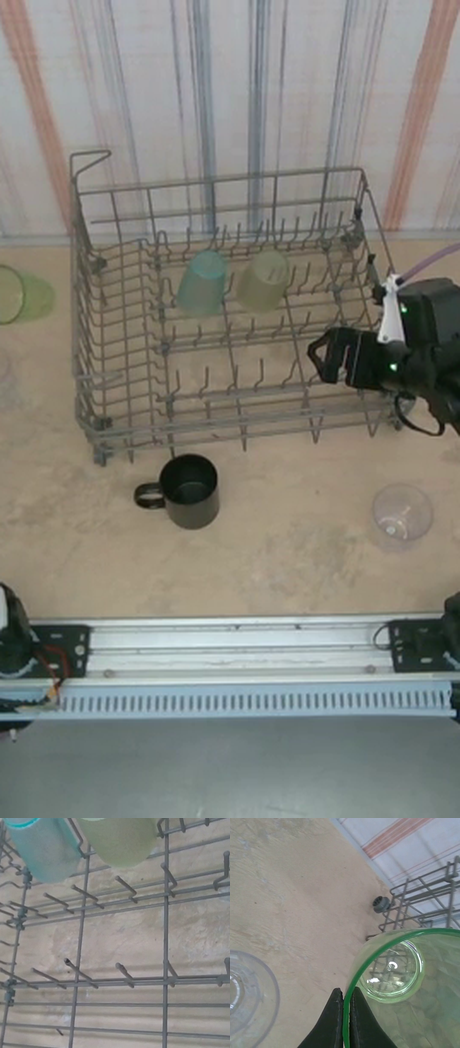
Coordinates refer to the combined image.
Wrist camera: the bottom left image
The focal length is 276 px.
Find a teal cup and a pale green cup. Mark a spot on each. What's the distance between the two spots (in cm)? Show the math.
Teal cup: at (40, 840), depth ≈ 31.0 cm
Pale green cup: at (117, 829), depth ≈ 26.9 cm
Gap across the image ≈ 8.3 cm
Depth gap = 31.0 − 26.9 = 4.1 cm
Straight-line distance = √(gap across the image² + depth gap²) = √(8.3² + 4.1²) = 9.3 cm
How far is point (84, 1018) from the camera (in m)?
0.359
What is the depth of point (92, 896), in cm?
40.0
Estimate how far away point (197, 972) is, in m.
0.308
